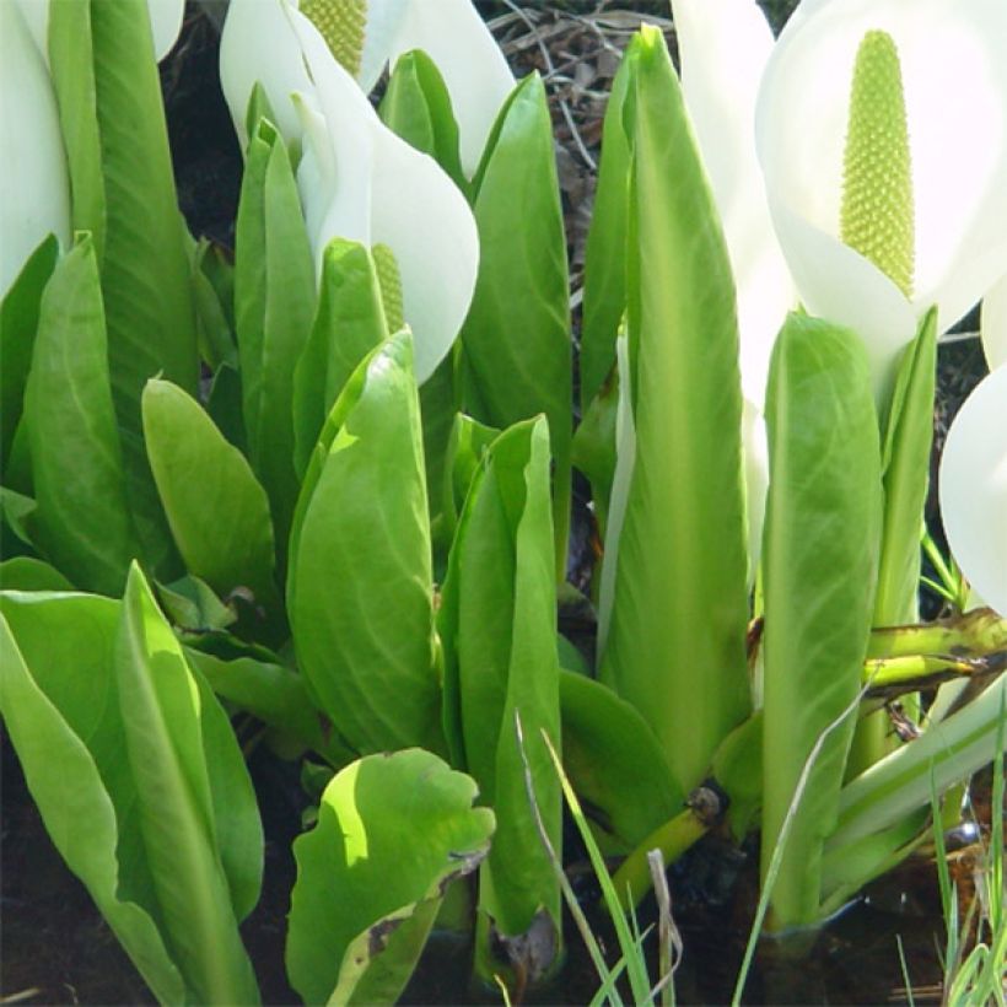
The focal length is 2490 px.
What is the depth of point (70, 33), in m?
0.715
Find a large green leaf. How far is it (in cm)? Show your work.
Position in the image: (680, 446)
Endpoints: (656, 34), (687, 790)
Size in pixels = √((687 - 656)² + (790 - 34)²) = 757 px
Actual size ≈ 20.4 cm
Depth = focal length × actual size / size in pixels = 2490 × 20.4 / 757 = 67.1 cm
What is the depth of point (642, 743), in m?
0.695
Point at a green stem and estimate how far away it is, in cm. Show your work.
Position in the image: (667, 847)
Endpoints: (618, 892), (701, 812)
Size in pixels = √((701 - 618)² + (892 - 812)²) = 115 px
Actual size ≈ 3.3 cm
Depth = focal length × actual size / size in pixels = 2490 × 3.3 / 115 = 71.5 cm
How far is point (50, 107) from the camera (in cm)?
73.7
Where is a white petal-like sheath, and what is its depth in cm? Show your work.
Position in the image: (425, 246)
Endpoints: (391, 133), (442, 359)
Size in pixels = √((442 - 391)² + (359 - 133)²) = 232 px
Actual size ≈ 6.5 cm
Depth = focal length × actual size / size in pixels = 2490 × 6.5 / 232 = 69.8 cm
